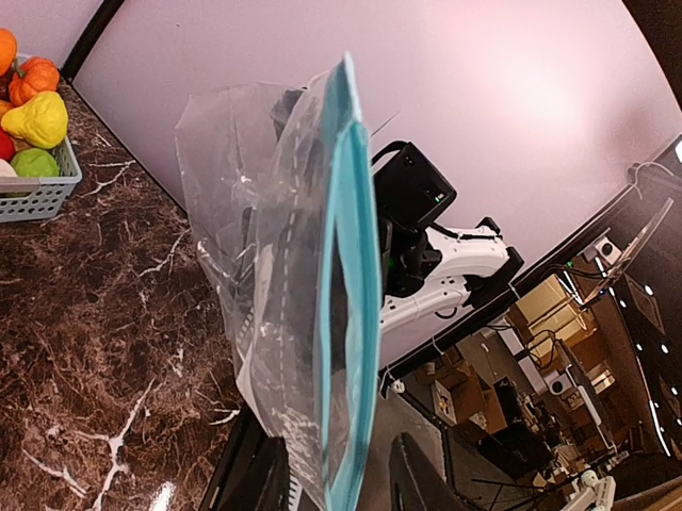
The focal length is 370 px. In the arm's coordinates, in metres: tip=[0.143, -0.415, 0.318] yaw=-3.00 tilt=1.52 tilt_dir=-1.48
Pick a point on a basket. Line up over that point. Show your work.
Basket: pixel (27, 197)
Going straight down, the gripper lands at: (340, 450)
Offset right in the image ≈ -0.249 m
Offset up in the image ≈ 0.248 m
Image right, in the arm's axes = (cos(yaw), sin(yaw)) = (cos(-3.00), sin(-3.00)) = (-0.990, -0.141)
Image up, in the arm's axes = (-sin(yaw), cos(yaw)) = (0.141, -0.990)
Move = offset right · image right + offset up · image up = -0.249 · (-0.990, -0.141) + 0.248 · (0.141, -0.990) = (0.281, -0.210) m
New position = tip + move = (0.143, -0.415) + (0.281, -0.210) = (0.424, -0.625) m
Distance to move = √(0.281² + (-0.210)²) = 0.351 m
Already lined up (within 0.02 m)? 0.351 ≥ 0.02, so no
